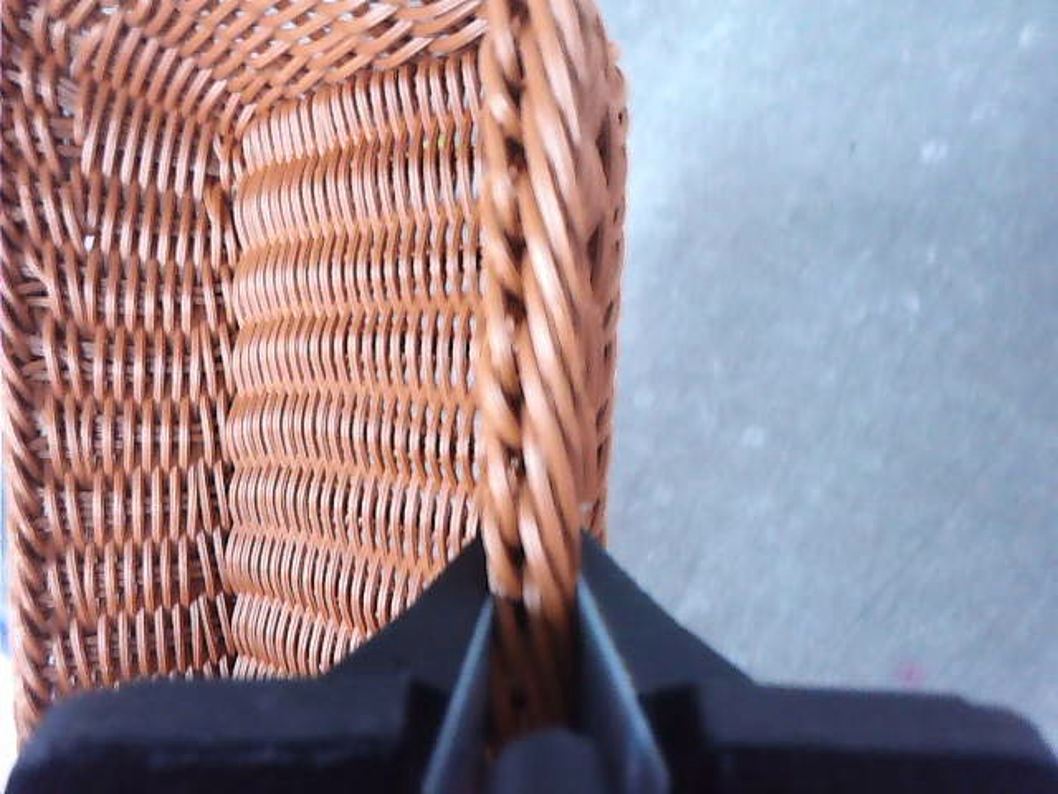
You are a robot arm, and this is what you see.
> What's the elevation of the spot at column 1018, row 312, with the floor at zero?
0.0 centimeters.
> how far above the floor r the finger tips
25.3 centimeters.
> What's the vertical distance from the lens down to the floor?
38.0 centimeters.
